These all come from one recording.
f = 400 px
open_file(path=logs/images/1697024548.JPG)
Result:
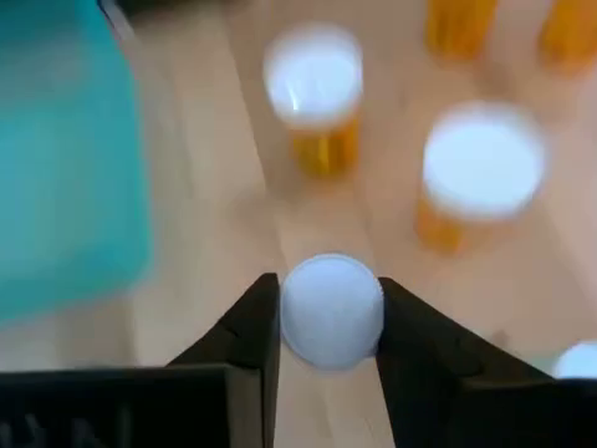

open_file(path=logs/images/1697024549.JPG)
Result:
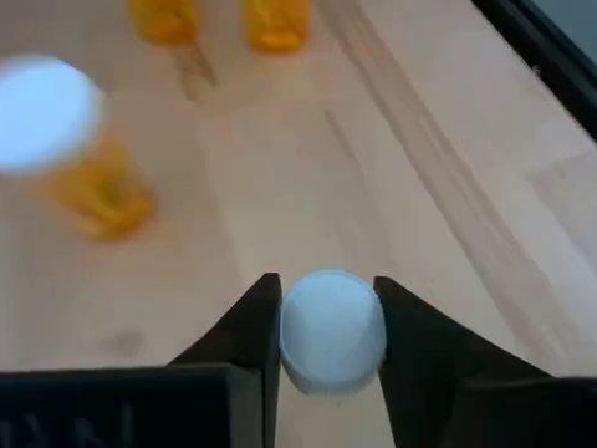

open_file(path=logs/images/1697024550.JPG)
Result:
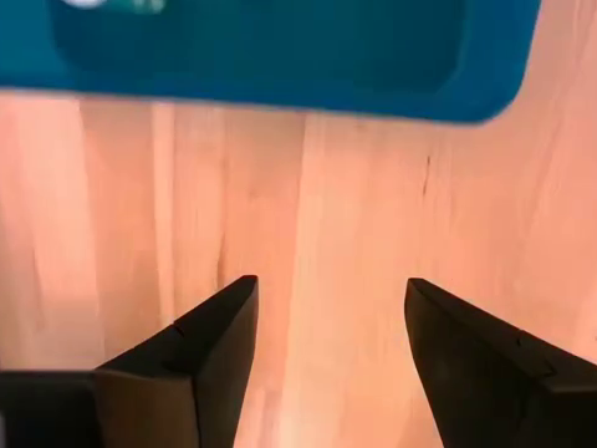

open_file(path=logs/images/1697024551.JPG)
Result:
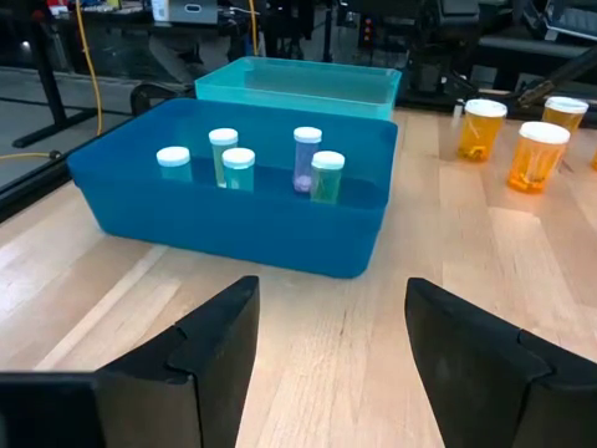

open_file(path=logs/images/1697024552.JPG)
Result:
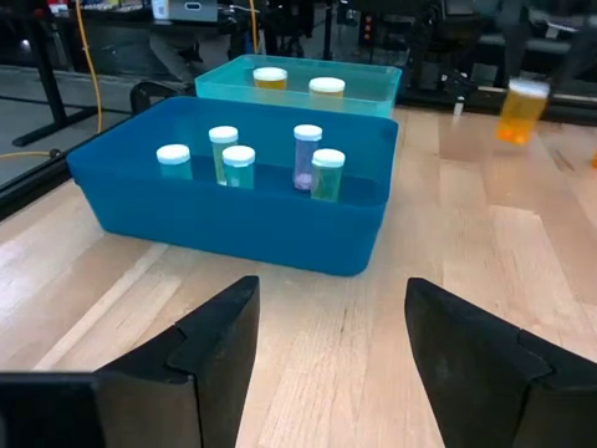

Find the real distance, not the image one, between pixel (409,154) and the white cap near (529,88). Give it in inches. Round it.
Around 6 in.

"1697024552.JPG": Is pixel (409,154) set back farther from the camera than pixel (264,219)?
yes

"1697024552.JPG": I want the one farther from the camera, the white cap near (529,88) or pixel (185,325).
The white cap near (529,88), by depth.

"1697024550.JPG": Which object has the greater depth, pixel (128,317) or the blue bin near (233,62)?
Pixel (128,317) is deeper.

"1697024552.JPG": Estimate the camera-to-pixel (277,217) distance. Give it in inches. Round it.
12 in or so.

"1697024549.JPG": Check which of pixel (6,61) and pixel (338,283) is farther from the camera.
Pixel (6,61), it's more distant.

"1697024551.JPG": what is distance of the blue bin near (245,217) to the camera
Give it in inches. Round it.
Around 12 in.

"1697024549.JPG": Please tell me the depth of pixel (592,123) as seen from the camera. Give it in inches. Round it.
8 in, roughly.

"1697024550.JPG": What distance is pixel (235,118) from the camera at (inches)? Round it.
That's 10 in.

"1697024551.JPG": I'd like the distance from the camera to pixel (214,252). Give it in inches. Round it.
Around 13 in.

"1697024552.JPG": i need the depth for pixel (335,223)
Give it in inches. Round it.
Roughly 11 in.

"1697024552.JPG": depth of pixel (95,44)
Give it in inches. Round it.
Pixel (95,44) sits about 119 in away.

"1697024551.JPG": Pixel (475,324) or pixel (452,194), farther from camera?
Pixel (452,194), I'd say.

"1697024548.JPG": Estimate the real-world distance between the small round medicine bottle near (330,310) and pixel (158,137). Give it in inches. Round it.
roughly 9 in

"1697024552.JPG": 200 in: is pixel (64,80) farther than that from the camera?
no

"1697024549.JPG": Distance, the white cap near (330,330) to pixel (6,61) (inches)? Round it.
11 in

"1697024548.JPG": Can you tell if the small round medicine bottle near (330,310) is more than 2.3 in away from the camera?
yes

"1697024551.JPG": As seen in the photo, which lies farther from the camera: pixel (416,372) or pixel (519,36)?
Pixel (519,36).

